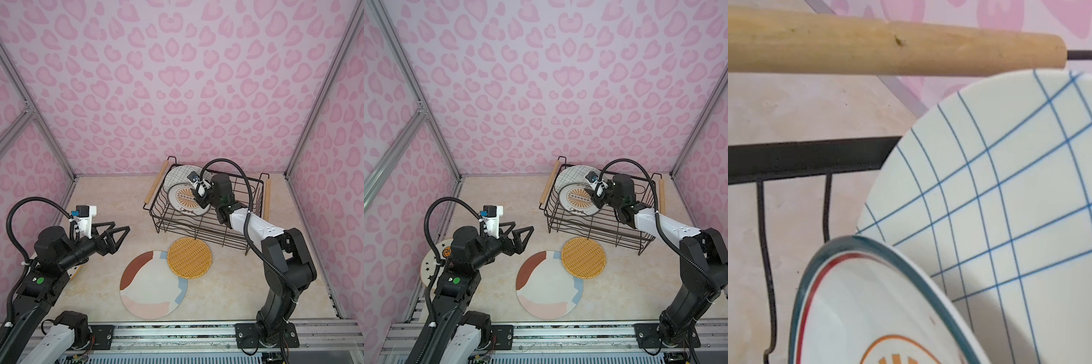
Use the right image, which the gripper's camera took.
Based on this photo, what's the distance between point (1031, 163) and point (905, 168)?
Options: 2.7 inches | 4.3 inches | 6.8 inches
2.7 inches
Compute the depth difference, point (905, 168) minus point (966, 178).
Options: 1.2 inches | 0.6 inches
1.2 inches
Please tell me the depth of point (1091, 191) as seen from the camera.
Options: 1.8 inches | 1.0 inches | 5.1 inches | 3.0 inches
5.1 inches
Please determine how far apart point (1083, 261) and point (1034, 302) are.
Options: 0.4 inches | 2.1 inches | 4.5 inches | 1.0 inches
1.0 inches
Going by depth from the camera, is point (1083, 261) the nearer one relative to point (775, 39)?
Options: Yes | No
Yes
Are the camera and point (1034, 302) separated by more than 10 inches?
Options: No | Yes
No
How far into the scene is point (1031, 163), counting from the camera?
Options: 0.6 inches | 1.3 inches | 2.8 inches | 5.9 inches
5.9 inches
Q: distance between point (775, 39) and point (966, 178)?
Options: 4.4 inches | 2.9 inches | 1.9 inches
2.9 inches
